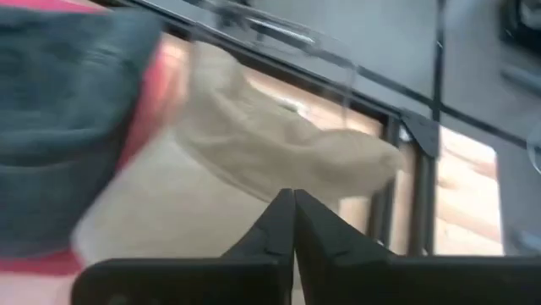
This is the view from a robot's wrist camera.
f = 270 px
Would the spot at pixel (446, 26) be more than 3 m from the camera in this shot?
Answer:
no
For this image, is the camera closer to the spot at pixel (436, 204) or not, when compared with the spot at pixel (347, 25)?
Answer:
yes
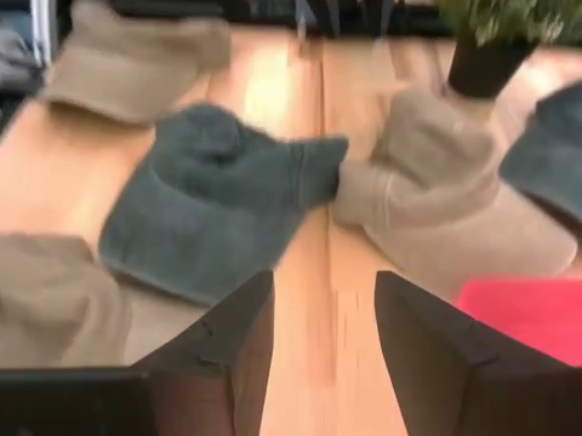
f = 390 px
Would the spot at pixel (546, 269) be more than 0.4 m from the camera in this shot?
Answer:
no
For this image, is the camera closer to the spot at pixel (152, 93) or not, when compared with the spot at pixel (262, 159)?
Answer:
no
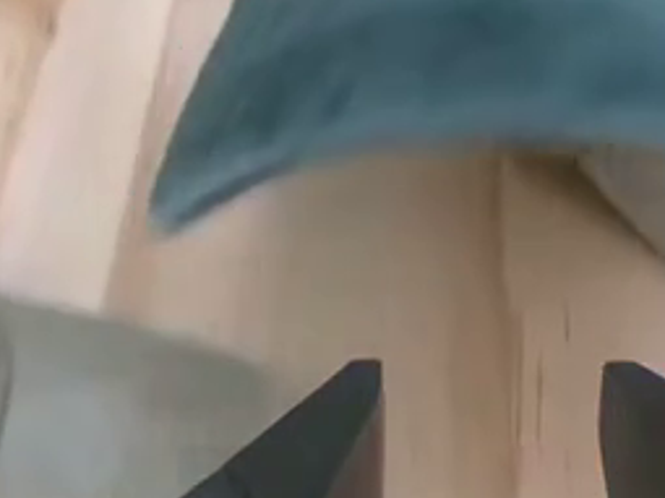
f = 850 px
Would the spot at pixel (66, 48) be more than 0.5 m from the camera in this shot?
Answer:
no
For this image, is the camera closer to the spot at pixel (455, 402) or not, when compared with the spot at pixel (48, 405)?
Answer:
no
